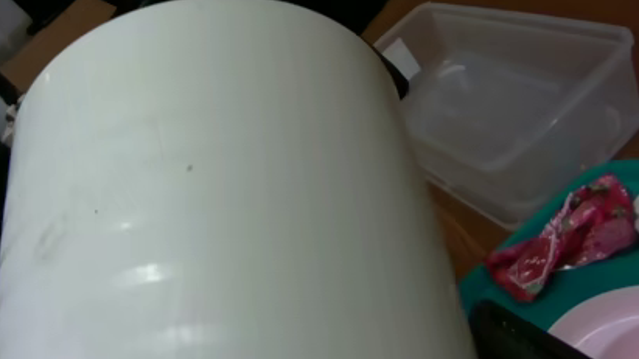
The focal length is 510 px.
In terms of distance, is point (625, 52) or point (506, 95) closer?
point (625, 52)

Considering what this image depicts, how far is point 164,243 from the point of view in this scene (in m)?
0.07

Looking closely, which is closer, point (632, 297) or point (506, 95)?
point (632, 297)

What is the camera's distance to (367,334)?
0.217 feet

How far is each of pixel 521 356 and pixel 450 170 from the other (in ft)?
1.63

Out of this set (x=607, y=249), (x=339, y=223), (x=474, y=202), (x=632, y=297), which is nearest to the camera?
(x=339, y=223)

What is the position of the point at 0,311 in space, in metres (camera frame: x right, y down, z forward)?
(-0.050, 0.021, 0.075)

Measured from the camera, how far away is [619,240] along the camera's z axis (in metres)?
0.45

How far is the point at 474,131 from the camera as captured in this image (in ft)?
2.15

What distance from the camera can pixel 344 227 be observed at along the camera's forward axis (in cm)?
7.3

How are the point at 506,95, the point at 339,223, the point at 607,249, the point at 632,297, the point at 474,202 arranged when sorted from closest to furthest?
1. the point at 339,223
2. the point at 632,297
3. the point at 607,249
4. the point at 474,202
5. the point at 506,95

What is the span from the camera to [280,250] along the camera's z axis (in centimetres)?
6.7

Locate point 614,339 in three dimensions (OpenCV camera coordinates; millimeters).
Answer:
(213, 116, 409)

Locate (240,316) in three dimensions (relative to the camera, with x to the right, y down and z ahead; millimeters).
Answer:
(-10, 16, 62)

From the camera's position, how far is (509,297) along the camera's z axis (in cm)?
48.7

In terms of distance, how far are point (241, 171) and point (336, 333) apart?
0.03 m

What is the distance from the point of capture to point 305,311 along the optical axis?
0.06m

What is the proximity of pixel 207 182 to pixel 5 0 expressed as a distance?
0.18m

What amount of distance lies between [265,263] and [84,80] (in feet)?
0.15

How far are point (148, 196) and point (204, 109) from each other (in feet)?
0.05

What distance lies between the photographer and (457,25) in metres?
0.68

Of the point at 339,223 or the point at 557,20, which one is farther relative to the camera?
the point at 557,20

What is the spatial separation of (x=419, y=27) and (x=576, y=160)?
0.30 m
